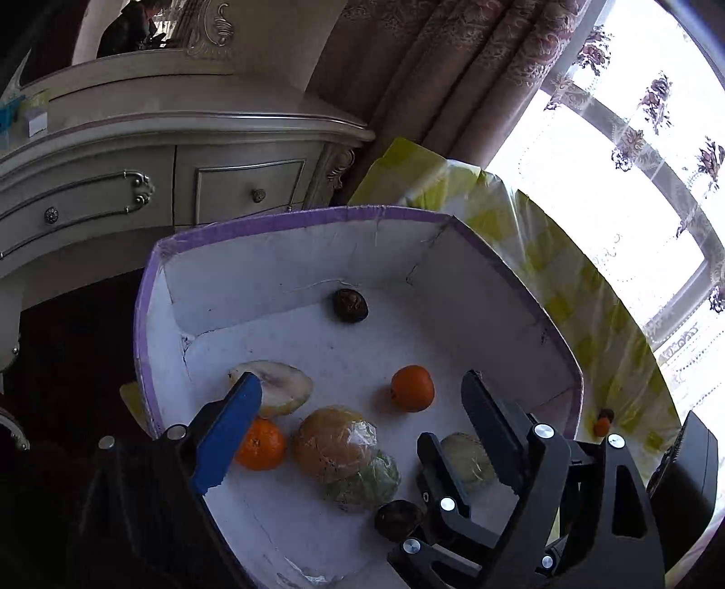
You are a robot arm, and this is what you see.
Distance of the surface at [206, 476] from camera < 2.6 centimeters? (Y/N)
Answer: N
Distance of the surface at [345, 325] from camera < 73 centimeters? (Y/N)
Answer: Y
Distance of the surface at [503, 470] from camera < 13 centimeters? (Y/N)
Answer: Y
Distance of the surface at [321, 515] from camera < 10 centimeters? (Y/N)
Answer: N
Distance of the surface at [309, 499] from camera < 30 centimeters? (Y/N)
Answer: Y
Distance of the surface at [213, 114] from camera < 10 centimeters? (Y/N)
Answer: N
